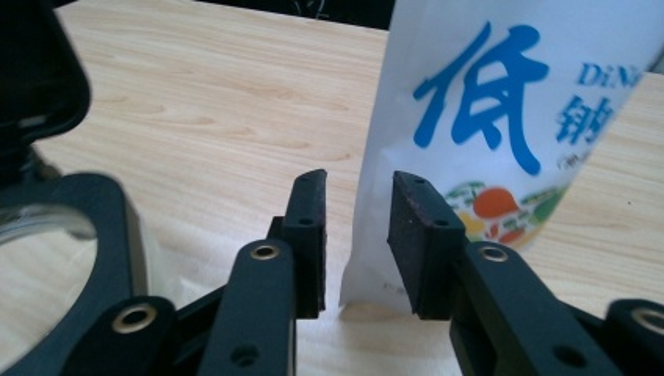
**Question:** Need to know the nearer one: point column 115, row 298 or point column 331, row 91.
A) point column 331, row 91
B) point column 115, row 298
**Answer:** B) point column 115, row 298

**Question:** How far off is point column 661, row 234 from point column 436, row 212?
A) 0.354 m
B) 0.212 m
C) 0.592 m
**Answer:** B) 0.212 m

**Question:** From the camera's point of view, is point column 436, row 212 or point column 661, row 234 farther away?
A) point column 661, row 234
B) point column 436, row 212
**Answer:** A) point column 661, row 234

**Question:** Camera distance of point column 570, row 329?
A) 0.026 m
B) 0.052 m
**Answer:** B) 0.052 m

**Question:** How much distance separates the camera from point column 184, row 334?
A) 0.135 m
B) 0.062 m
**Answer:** B) 0.062 m

